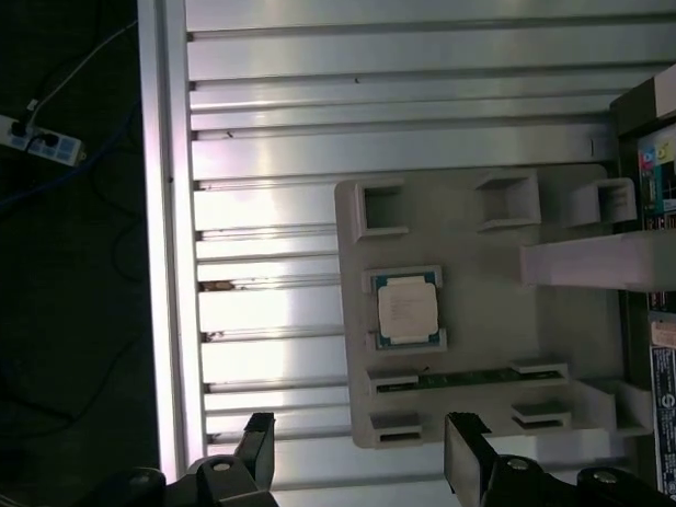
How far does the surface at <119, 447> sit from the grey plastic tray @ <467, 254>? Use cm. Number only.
116.9
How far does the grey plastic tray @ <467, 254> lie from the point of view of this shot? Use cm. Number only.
33.7
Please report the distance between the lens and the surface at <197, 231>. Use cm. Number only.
34.1
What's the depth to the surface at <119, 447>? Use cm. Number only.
113.3
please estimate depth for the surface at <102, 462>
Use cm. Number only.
113.2
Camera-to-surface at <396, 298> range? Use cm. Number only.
32.0
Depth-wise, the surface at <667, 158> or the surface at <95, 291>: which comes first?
surface at <667, 158>
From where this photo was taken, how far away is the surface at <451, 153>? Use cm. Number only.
34.5
